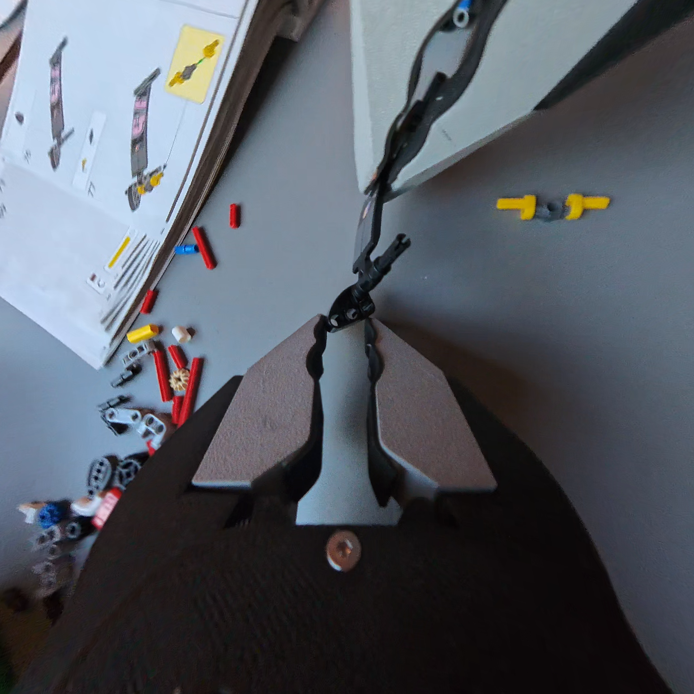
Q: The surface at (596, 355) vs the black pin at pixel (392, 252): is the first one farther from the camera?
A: Yes.
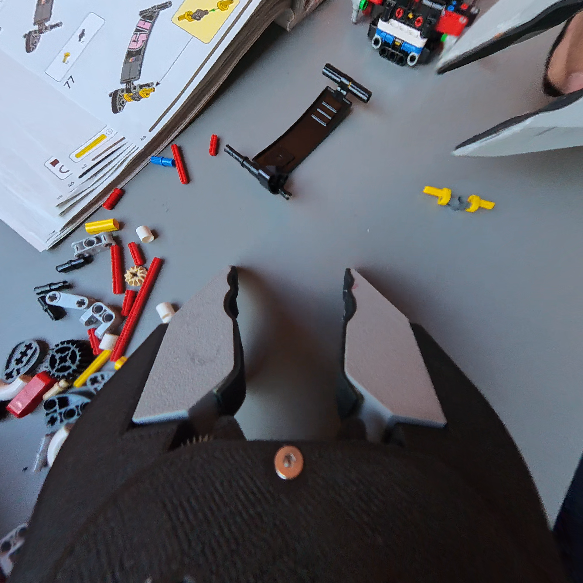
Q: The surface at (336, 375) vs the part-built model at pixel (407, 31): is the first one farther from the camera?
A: No.
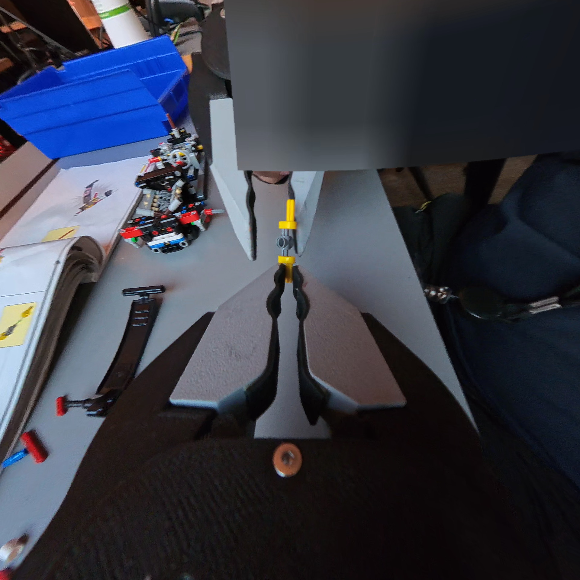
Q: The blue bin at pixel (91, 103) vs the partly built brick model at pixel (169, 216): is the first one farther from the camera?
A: Yes.
